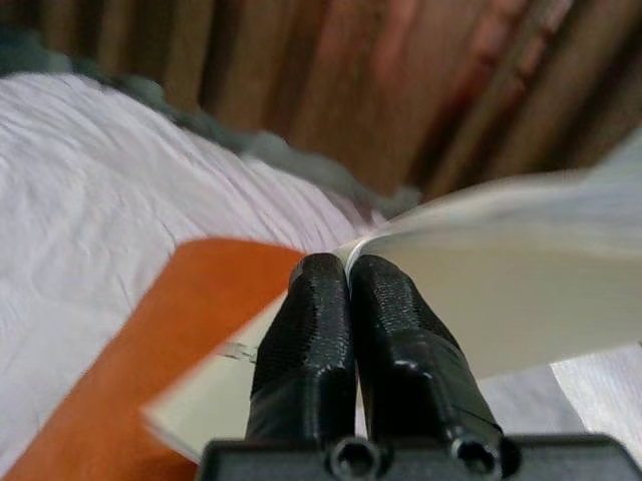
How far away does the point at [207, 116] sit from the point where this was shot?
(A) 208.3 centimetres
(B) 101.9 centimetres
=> (B)
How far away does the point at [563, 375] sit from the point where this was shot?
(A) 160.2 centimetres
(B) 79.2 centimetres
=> (B)
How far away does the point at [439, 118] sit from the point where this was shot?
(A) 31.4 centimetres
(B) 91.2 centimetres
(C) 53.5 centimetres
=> (B)
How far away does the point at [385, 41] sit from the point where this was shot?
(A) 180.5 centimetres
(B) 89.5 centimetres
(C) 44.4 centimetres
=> (B)
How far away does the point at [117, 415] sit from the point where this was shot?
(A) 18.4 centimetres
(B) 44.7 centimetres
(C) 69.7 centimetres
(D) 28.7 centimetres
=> (D)
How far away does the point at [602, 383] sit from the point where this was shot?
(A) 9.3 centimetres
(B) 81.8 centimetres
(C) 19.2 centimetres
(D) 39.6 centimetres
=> (B)
